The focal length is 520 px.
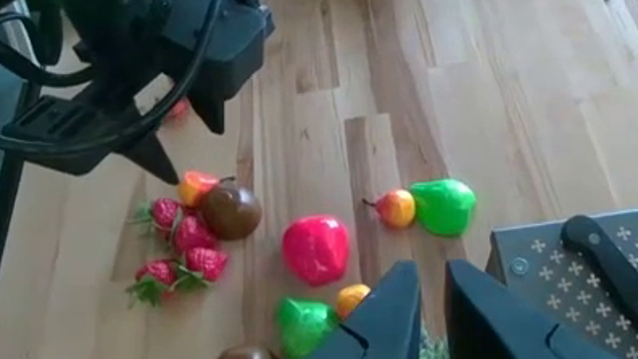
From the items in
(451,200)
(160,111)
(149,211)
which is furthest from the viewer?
(149,211)

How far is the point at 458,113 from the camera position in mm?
485

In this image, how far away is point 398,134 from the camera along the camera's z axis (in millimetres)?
486

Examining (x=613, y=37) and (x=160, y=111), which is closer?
(x=160, y=111)

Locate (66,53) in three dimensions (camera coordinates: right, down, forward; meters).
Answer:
(-0.278, -0.140, 0.622)

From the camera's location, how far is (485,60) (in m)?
0.51

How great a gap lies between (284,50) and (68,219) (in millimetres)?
263

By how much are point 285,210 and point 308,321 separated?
0.11 meters

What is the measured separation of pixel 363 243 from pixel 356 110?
140 millimetres

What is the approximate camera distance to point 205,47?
295 mm

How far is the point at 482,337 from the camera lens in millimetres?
74

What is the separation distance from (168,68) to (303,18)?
0.30 m

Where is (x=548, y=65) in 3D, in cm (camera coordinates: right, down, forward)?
(22.8, -11.4, 49.4)

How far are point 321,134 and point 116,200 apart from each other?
0.648 feet

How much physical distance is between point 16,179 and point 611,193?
55.1 cm

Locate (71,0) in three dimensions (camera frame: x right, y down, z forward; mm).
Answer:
(-125, -92, 286)

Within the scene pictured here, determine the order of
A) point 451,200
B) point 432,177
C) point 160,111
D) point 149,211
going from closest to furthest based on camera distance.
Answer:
point 160,111
point 451,200
point 432,177
point 149,211

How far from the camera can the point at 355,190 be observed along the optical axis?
0.47 metres

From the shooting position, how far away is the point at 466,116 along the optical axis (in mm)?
482

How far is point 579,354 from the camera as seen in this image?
0.06 meters

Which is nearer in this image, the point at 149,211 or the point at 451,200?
the point at 451,200

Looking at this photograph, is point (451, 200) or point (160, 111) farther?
point (451, 200)

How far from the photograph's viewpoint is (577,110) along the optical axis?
18.22 inches
